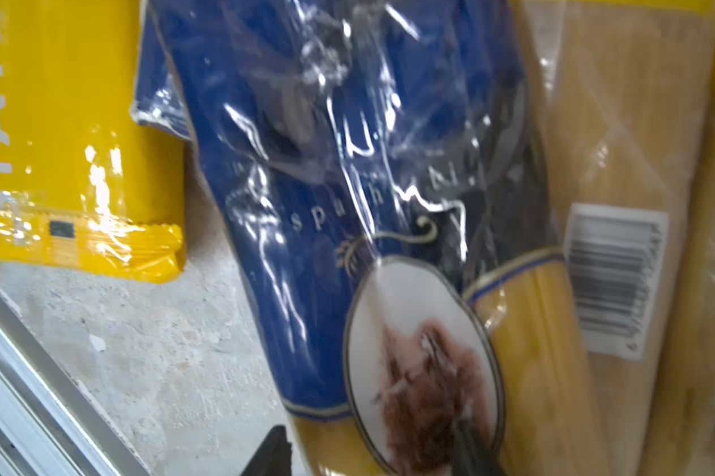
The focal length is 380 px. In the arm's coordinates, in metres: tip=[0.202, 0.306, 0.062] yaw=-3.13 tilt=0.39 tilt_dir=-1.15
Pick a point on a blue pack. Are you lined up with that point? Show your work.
Blue pack: at (317, 126)
Going straight down, the gripper lands at: (374, 438)
Offset right in the image ~ -0.011 m
Offset up in the image ~ 0.070 m
Image right, in the arm's axes = (cos(yaw), sin(yaw)) = (cos(-3.13), sin(-3.13)) = (-1.000, -0.012)
Image up, in the arm's axes = (-sin(yaw), cos(yaw)) = (0.012, -1.000)
Move = offset right * image right + offset up * image up = -0.011 * (-1.000, -0.012) + 0.070 * (0.012, -1.000) = (0.012, -0.070) m
New position = tip + move = (0.202, 0.306) + (0.012, -0.070) = (0.214, 0.236) m
Distance to move = sqrt(0.012**2 + (-0.070)**2) = 0.071 m
Lined up (within 0.02 m)? 0.071 >= 0.02, so no
